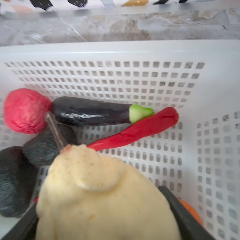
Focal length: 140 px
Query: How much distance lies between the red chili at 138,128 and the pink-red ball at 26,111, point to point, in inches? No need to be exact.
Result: about 6 inches
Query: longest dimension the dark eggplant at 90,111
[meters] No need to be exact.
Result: about 0.14 meters
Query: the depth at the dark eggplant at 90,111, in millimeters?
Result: about 203 millimeters
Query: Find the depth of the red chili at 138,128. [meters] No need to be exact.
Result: about 0.20 meters
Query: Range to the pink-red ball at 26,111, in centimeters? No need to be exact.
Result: about 20 centimeters
